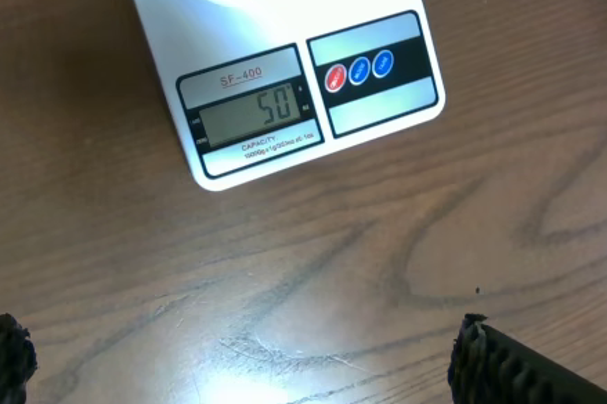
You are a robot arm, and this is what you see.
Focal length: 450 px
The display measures 0.020 metres across.
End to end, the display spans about 0.051 metres.
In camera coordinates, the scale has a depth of 0.237 metres.
